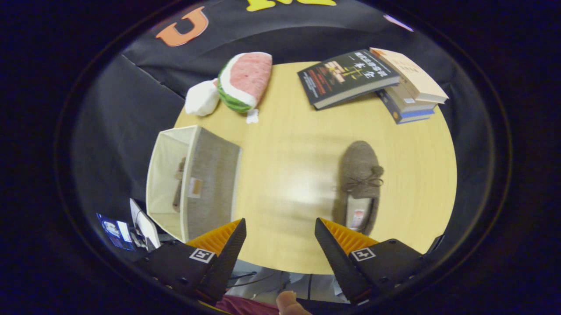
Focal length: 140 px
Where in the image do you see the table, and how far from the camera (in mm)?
(298, 144), 345mm
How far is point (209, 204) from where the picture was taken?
It's about 252mm away.
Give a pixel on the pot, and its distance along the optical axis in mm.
I'd need a view that shows the pot, and this one doesn't.
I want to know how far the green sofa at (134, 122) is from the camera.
I don't see the green sofa anywhere in the frame.
